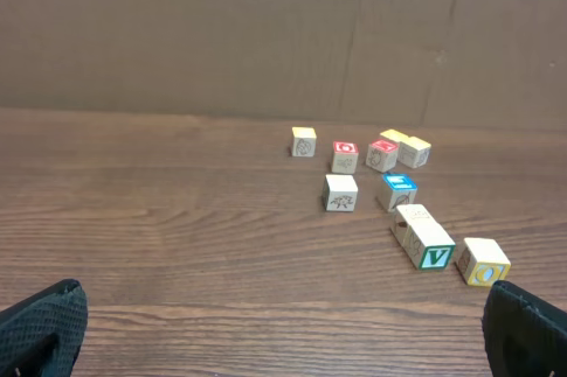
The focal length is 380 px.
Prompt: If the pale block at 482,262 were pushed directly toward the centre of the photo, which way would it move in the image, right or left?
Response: left

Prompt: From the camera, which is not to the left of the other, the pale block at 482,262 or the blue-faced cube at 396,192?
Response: the pale block

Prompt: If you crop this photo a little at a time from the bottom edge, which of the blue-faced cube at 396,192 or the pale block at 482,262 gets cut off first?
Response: the pale block

